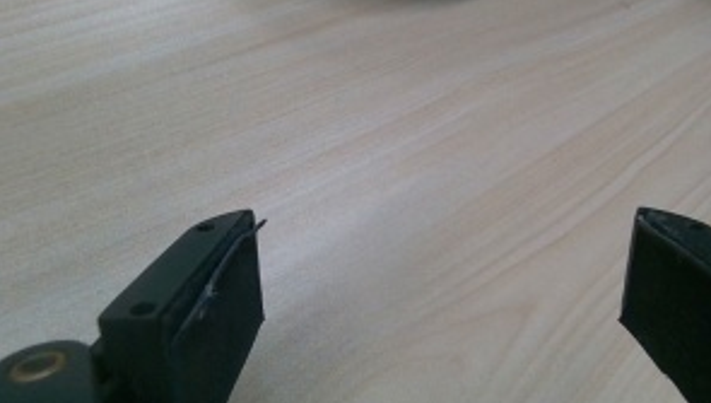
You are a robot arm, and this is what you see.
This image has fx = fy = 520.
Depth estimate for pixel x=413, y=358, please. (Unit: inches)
about 5.5 in
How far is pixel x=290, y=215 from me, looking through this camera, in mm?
about 151 mm
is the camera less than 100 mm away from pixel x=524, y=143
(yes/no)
no
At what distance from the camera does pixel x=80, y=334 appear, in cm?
about 12.3 cm
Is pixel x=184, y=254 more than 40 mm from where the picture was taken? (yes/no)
yes
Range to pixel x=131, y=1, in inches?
about 6.8 in
